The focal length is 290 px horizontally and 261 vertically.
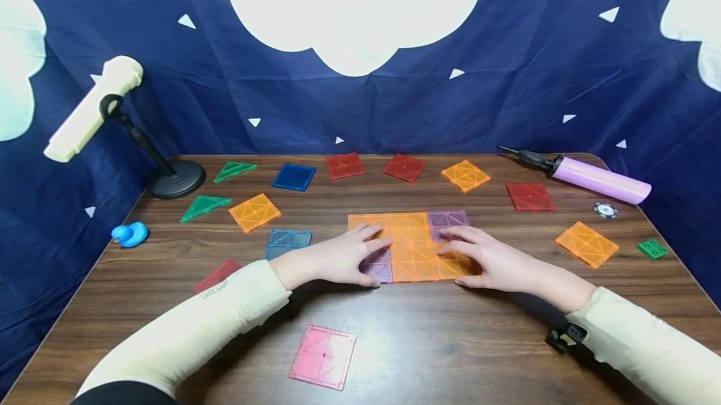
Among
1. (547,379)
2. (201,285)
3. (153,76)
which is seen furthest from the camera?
(153,76)

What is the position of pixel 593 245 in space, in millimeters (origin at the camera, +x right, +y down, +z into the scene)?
(408, 83, 500)

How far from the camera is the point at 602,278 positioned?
47.0 cm

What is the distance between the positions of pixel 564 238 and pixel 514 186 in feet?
0.48

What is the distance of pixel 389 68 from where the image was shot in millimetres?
506

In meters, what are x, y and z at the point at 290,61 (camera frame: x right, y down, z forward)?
(-0.118, -0.263, 0.495)

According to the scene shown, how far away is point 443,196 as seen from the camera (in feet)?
1.95

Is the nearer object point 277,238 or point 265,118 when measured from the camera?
point 277,238

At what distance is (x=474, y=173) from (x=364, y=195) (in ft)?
0.81

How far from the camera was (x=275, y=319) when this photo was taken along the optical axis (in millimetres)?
451

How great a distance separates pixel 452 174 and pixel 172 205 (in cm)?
58.7

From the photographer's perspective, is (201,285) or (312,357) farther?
(201,285)

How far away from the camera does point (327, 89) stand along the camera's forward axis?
1.765 ft

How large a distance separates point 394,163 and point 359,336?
15.84 inches

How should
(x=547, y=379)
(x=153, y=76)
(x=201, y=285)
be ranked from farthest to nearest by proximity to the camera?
(x=153, y=76), (x=201, y=285), (x=547, y=379)

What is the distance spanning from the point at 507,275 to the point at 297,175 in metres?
0.45

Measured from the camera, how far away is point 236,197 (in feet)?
1.99

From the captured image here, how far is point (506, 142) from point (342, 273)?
492 millimetres

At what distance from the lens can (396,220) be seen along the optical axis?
0.55 meters

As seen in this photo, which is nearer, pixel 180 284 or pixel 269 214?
pixel 180 284

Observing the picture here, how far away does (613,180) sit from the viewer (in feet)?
1.82

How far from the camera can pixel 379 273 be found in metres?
0.48

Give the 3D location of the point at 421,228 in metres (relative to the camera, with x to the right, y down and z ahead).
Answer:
(0.114, 0.054, 0.538)
